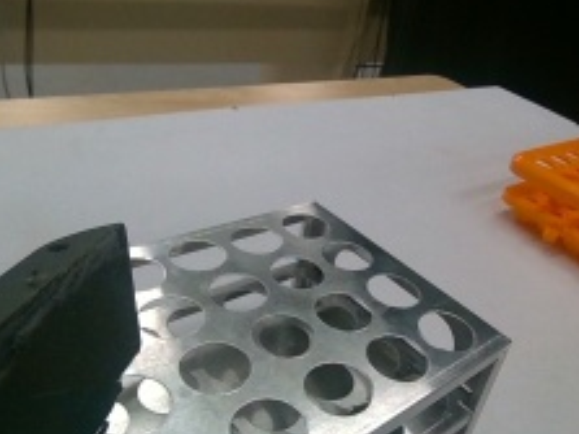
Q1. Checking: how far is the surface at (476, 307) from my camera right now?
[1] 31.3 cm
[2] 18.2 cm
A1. 1

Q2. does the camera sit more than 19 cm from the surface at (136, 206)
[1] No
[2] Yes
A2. 2

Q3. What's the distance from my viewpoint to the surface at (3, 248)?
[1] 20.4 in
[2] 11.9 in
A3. 2

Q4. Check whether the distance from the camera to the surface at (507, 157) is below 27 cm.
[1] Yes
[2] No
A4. 2

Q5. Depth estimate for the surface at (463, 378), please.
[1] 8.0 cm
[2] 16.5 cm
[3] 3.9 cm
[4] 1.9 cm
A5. 2

